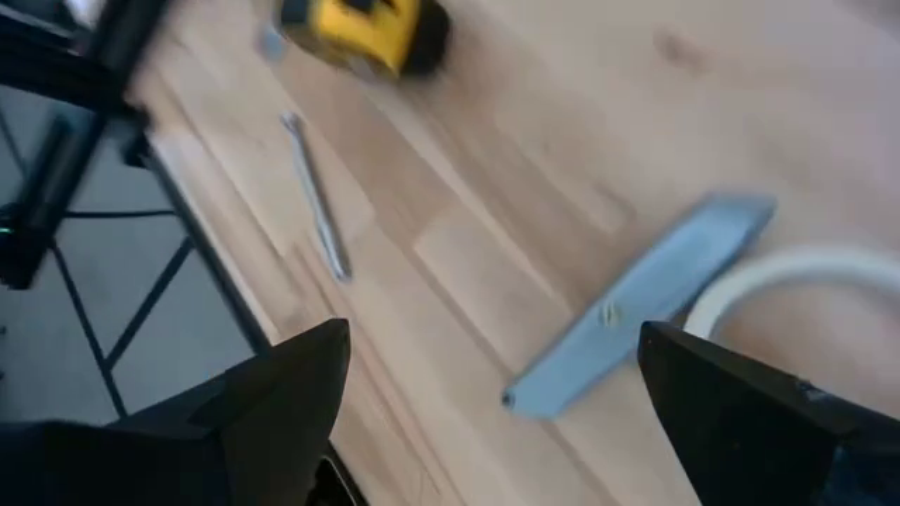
sideways move to the grey knife located at (640,308) (inches): right 2.9
the grey knife located at (640,308) depth estimate (inches): 8.0
